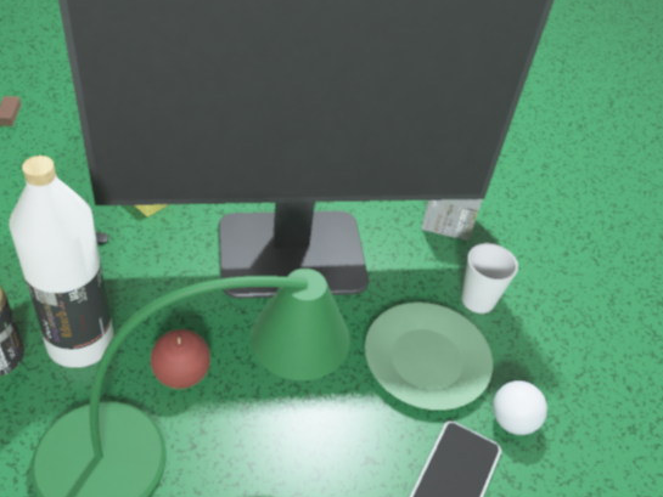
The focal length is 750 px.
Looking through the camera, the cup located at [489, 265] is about 111.0 centimeters away.
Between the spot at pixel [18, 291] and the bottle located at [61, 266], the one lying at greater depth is the spot at pixel [18, 291].
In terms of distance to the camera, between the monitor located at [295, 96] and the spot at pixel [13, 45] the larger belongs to the spot at pixel [13, 45].
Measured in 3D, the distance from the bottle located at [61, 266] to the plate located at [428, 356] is 50.2 centimeters.
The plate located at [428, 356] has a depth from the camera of 104.2 centimeters.
